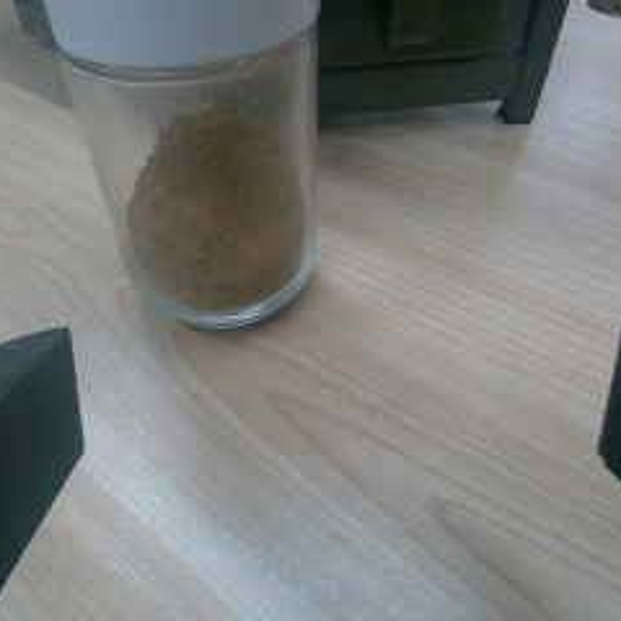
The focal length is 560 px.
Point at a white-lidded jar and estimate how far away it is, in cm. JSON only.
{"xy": [187, 71], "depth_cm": 10.5}
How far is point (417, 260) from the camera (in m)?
0.183
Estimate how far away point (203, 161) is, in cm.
11.9
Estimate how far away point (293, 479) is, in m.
0.130
